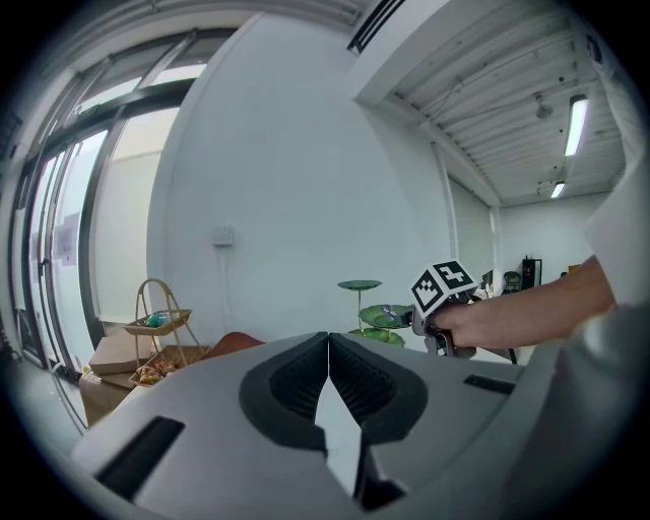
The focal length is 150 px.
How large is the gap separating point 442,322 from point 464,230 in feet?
8.925

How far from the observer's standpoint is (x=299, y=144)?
0.733 meters

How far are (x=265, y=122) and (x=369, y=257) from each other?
988 millimetres

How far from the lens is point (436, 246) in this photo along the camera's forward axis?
4.121 feet

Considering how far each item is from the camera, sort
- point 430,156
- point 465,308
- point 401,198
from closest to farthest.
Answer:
point 465,308 → point 401,198 → point 430,156

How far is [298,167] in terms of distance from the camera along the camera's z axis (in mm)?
733

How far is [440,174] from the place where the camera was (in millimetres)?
1413

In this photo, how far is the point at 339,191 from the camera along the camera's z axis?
829 mm

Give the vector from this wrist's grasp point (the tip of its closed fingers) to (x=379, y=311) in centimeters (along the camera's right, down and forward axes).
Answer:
(17.8, 14.1, 41.0)

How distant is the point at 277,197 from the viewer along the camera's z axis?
2.276ft

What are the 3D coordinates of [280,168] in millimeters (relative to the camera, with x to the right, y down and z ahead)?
(-236, -454, 697)

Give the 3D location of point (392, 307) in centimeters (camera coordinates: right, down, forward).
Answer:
(24.1, 18.5, 53.0)

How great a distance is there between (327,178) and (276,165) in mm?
281

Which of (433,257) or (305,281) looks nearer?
(305,281)

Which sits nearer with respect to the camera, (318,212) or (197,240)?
(197,240)

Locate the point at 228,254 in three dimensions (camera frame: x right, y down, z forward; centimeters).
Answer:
(-43.5, -1.3, 60.4)

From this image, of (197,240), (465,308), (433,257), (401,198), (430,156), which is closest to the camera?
(465,308)

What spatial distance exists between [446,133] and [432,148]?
48.9cm

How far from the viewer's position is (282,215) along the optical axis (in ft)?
2.308

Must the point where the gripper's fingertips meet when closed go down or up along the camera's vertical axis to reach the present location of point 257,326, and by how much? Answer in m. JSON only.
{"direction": "down", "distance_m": 0.268}

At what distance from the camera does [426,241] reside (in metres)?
1.174

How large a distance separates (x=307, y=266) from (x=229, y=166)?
626 millimetres

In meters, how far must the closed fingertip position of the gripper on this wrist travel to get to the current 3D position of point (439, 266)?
0.207

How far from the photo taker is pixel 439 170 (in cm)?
141.4

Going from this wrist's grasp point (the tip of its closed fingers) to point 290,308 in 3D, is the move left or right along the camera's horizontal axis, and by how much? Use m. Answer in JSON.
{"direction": "left", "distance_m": 0.183}

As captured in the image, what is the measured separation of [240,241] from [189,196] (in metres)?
0.327

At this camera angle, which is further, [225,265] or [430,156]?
[430,156]
